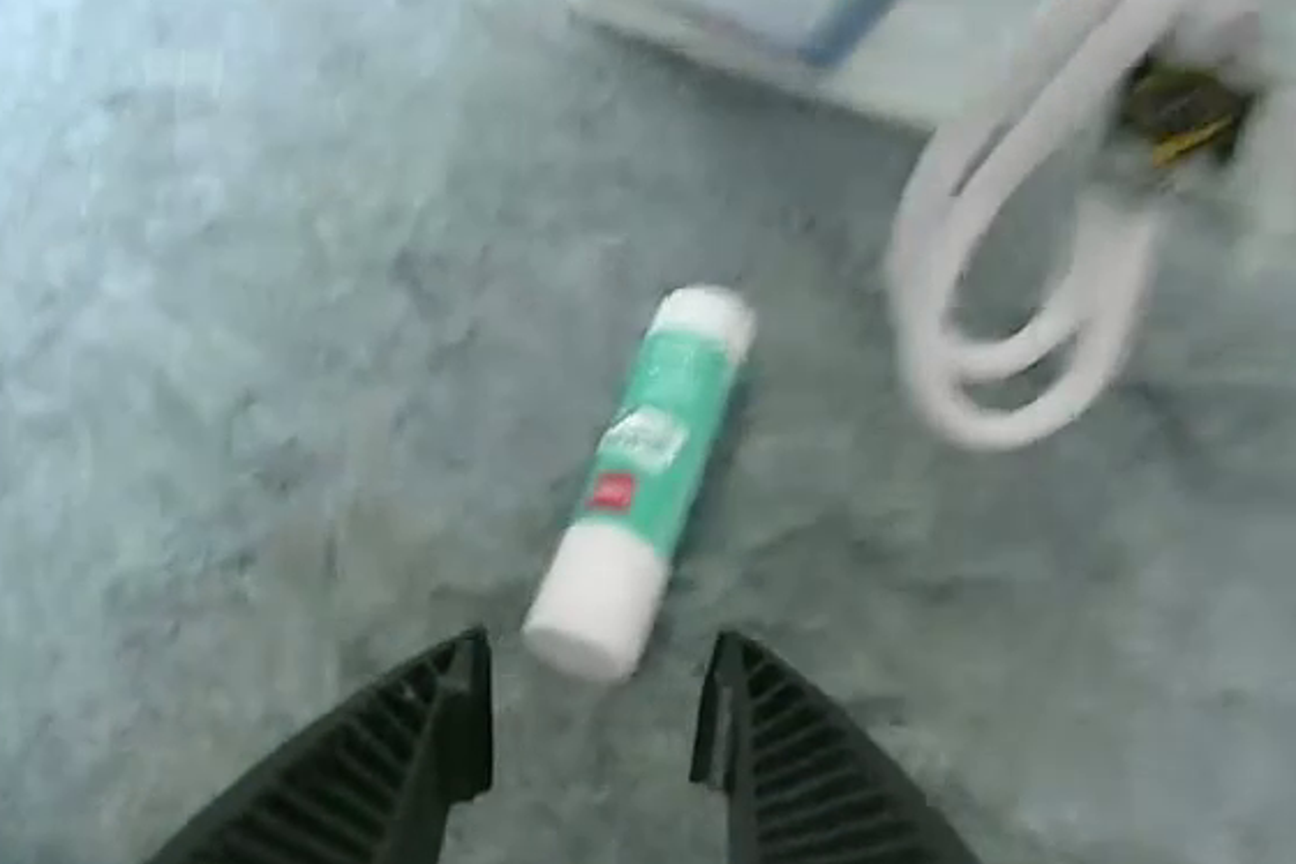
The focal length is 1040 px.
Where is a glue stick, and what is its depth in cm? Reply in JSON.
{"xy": [594, 606], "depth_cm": 17.8}
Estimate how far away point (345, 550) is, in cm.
19.2
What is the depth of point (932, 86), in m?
0.264
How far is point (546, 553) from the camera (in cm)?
19.6
